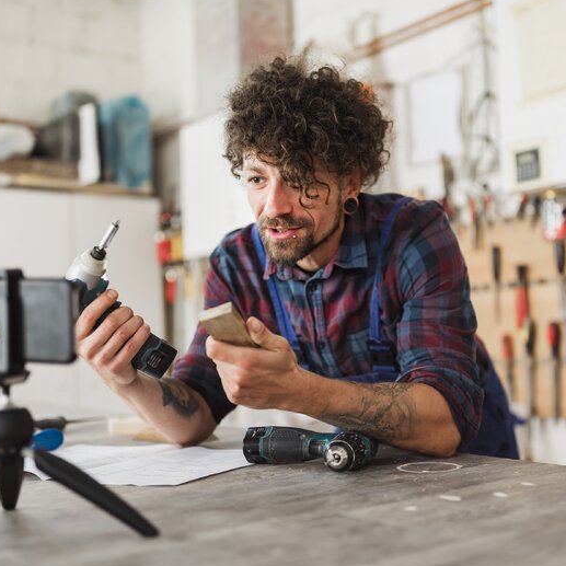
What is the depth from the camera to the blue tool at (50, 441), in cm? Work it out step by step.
Edge pixels: (32, 439), (64, 439)
True size across the view ~ 6.2 cm
Apparent size = 64 - 32 = 32 px
Focal length ~ 760 px
Distance from the camera = focal length * true size / apparent size = 760 * 6.2 / 32 = 147.2 cm
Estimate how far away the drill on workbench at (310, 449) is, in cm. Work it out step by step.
Edge pixels: (242, 442), (376, 453)
True size across the view ~ 21.5 cm
Apparent size = sqrt((376 - 242)**2 + (453 - 442)**2) = 134 px
Distance from the camera = focal length * true size / apparent size = 760 * 21.5 / 134 = 121.9 cm
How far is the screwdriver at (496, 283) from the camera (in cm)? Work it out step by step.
Edge pixels: (496, 245), (496, 320)
True size across the view ~ 28.8 cm
Apparent size = 320 - 245 = 75 px
Distance from the camera = focal length * true size / apparent size = 760 * 28.8 / 75 = 291.8 cm
